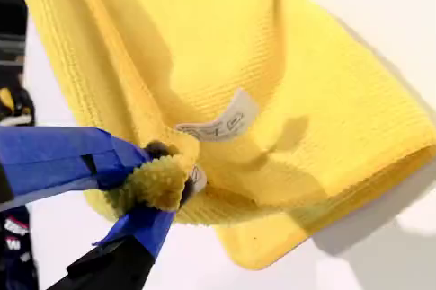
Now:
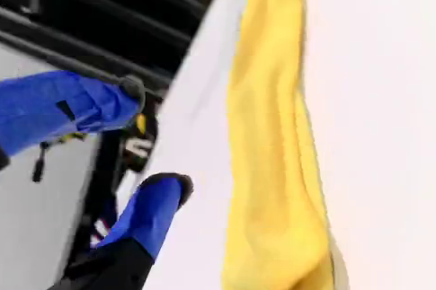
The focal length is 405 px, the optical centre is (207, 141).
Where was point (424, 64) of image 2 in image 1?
out of view
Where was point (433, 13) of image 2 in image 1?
out of view
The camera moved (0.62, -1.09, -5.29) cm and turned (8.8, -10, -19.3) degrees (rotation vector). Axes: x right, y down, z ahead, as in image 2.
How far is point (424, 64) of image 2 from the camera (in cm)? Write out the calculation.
Same point in image 1: out of view, so can't triangulate
Estimated depth: about 20.7 cm
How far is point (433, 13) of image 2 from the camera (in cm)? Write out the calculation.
Same point in image 1: out of view, so can't triangulate
Estimated depth: about 20.9 cm
